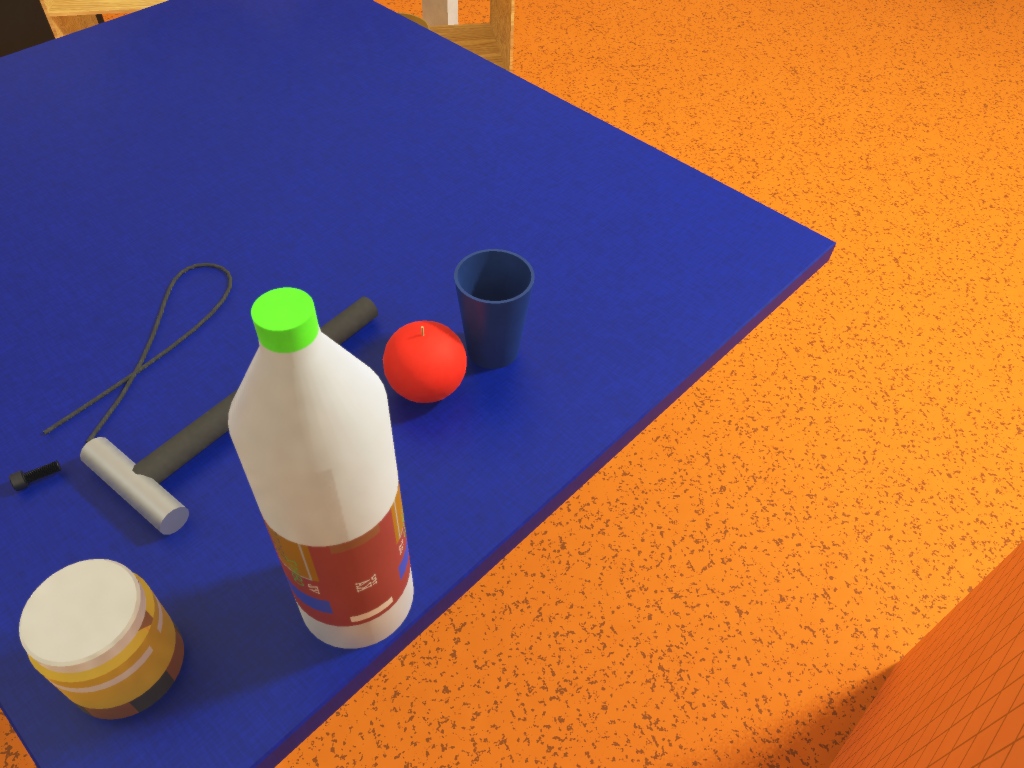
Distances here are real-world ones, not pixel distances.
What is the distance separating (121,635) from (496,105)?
828 mm

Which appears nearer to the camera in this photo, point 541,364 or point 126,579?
point 126,579

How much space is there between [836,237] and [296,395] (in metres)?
1.827

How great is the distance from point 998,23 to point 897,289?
1.538m

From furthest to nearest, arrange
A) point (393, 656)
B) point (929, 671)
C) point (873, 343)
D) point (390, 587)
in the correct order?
point (873, 343) → point (929, 671) → point (393, 656) → point (390, 587)

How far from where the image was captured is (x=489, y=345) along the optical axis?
754 millimetres

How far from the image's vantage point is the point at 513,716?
1202 mm

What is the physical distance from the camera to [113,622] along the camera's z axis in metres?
0.509

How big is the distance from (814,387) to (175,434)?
4.266 feet

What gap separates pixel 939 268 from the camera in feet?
6.213

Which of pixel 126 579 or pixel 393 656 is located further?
pixel 393 656

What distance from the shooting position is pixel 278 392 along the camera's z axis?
16.04 inches

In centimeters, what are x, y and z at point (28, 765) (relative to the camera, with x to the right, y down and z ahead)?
(-68.4, 54.0, 113.9)

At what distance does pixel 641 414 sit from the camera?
2.475ft

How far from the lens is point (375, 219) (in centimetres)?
92.9

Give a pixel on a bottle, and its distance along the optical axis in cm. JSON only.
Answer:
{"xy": [324, 474], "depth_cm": 42.9}

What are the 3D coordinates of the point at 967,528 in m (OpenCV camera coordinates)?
(0.813, 0.258, 1.437)

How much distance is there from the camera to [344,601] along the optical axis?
21.31 inches
